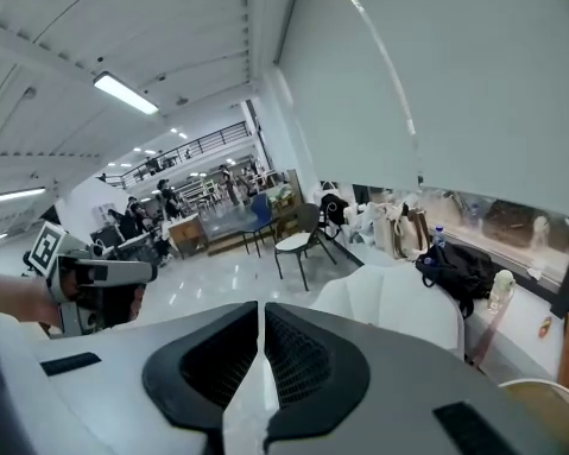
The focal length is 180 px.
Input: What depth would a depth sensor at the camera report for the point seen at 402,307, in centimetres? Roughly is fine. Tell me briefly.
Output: 69 cm from the camera.
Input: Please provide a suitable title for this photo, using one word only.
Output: Workspace
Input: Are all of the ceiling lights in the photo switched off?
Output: No, several ceiling lights are switched on.
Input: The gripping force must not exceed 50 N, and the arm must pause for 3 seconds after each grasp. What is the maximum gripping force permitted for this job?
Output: 50 N
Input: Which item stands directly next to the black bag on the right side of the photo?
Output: A plastic bottle
